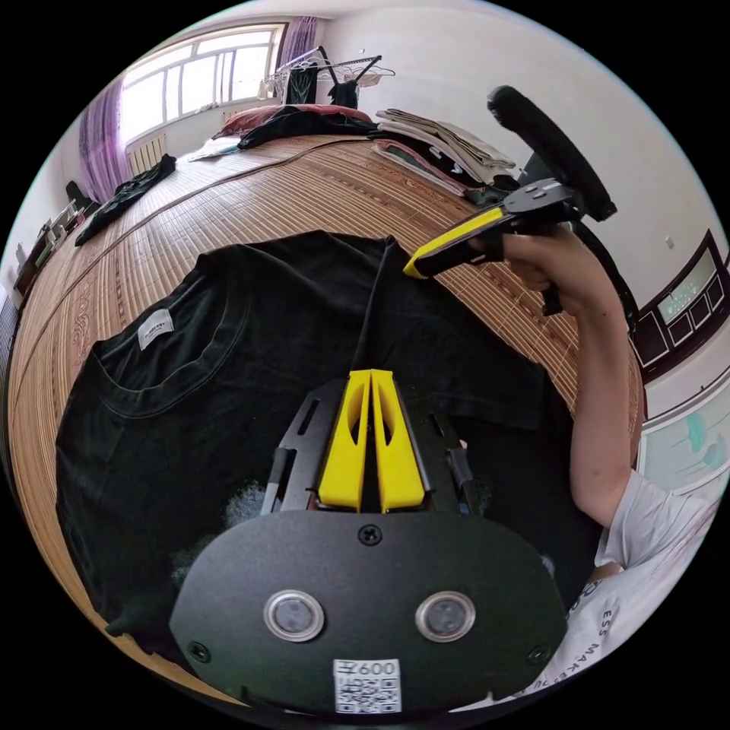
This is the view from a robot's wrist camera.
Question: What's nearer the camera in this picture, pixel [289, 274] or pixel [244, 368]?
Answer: It looks like pixel [244, 368] is nearer.

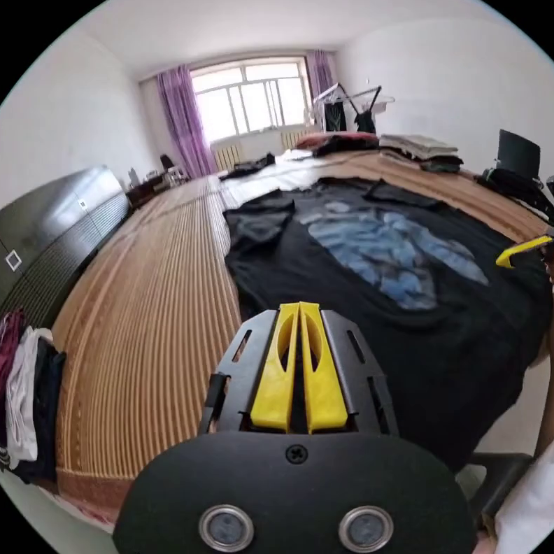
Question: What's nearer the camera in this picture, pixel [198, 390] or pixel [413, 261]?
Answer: It looks like pixel [198, 390] is nearer.

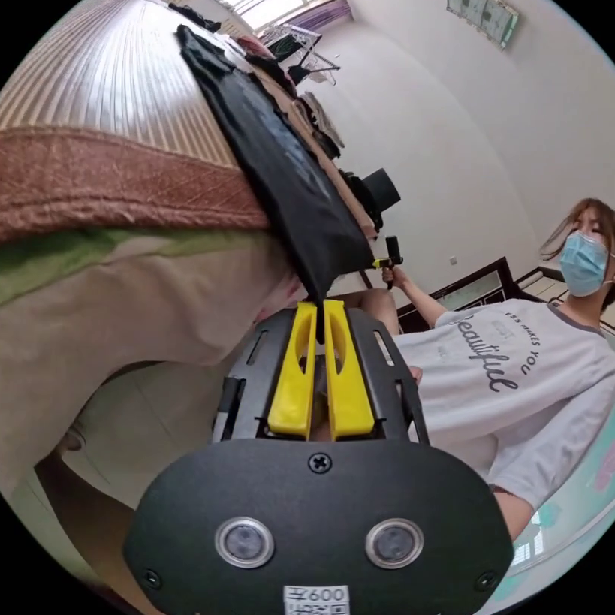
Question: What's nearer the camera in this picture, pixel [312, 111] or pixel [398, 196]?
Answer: It looks like pixel [312, 111] is nearer.

